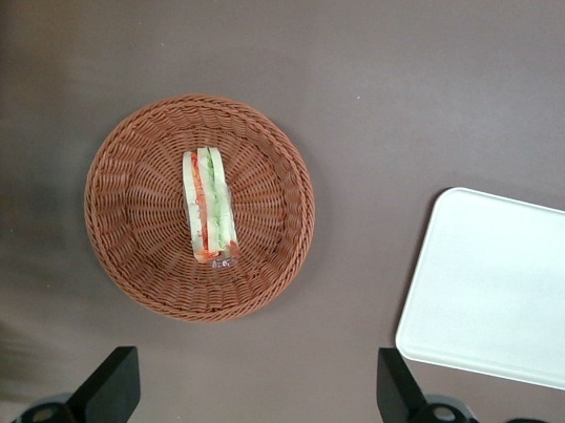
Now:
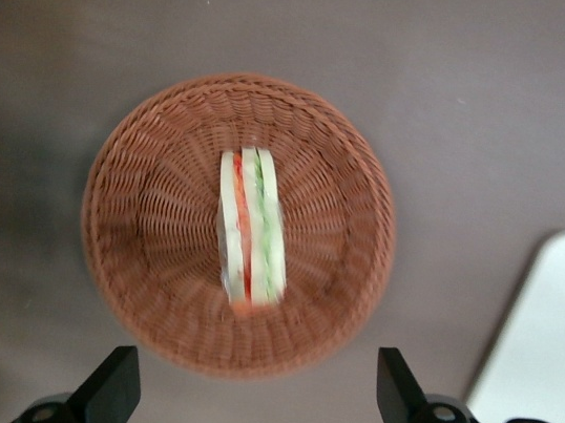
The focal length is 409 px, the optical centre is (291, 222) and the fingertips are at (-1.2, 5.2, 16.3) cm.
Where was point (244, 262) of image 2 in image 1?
[202, 226]
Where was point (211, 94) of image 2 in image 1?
[170, 111]
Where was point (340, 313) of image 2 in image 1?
[283, 263]
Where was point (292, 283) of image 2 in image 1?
[247, 246]
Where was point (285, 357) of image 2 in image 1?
[246, 301]
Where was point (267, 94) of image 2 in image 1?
[209, 107]
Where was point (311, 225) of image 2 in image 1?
[255, 200]
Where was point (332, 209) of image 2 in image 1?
[270, 187]
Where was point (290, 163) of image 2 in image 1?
[235, 155]
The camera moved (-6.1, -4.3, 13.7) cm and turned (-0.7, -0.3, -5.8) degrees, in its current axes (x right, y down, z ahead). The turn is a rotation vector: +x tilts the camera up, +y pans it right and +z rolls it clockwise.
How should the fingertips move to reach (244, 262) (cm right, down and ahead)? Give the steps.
Same point in image 1: (202, 226)
Lens distortion: small
With the camera's turn undone = (202, 226) rotated by (0.7, 0.3, 5.8) degrees = (205, 212)
Parallax in y = 212 − 262 = -50 px
Pixels from centre = 212 − 222 = -10 px
Depth = (focal length × move down − pixels from centre × move ahead) / parallax = (409 × (-4.3) − (-10) × 13.7) / (-50) = (-1758.7 − (-137)) / (-50) = -1621.7 / (-50) = 32.4 cm
Right of the camera = (x − centre x) × depth / focal length = (244 − 291) × 32.4 / 409 = -3.7 cm
Down from the camera = (y − centre y) × depth / focal length = (262 − 222) × 32.4 / 409 = 3.2 cm
Offset = (right, down, depth) − fingertips = (-3.7, 3.2, 32.4) − (-1.2, 5.2, 16.3) = (-2.5, -2.0, 16.1) cm
Is that point where the fingertips would close? no
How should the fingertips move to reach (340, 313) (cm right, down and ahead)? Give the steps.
Same point in image 1: (283, 263)
Lens distortion: small
With the camera's turn undone = (283, 263) rotated by (0.7, 0.3, 5.8) degrees = (281, 257)
Parallax in x = 281 − 340 = -59 px
Pixels from centre = 281 − 291 = -10 px
Depth = (focal length × move right − pixels from centre × move ahead) / parallax = (409 × (-6.1) − (-10) × 13.7) / (-59) = (-2494.9 − (-137)) / (-59) = -2357.9 / (-59) = 40.0 cm
Right of the camera = (x − centre x) × depth / focal length = (340 − 291) × 40.0 / 409 = 4.8 cm
Down from the camera = (y − centre y) × depth / focal length = (313 − 222) × 40.0 / 409 = 8.9 cm
Offset = (right, down, depth) − fingertips = (4.8, 8.9, 40.0) − (-1.2, 5.2, 16.3) = (6.0, 3.7, 23.7) cm
Is that point where the fingertips would close? no
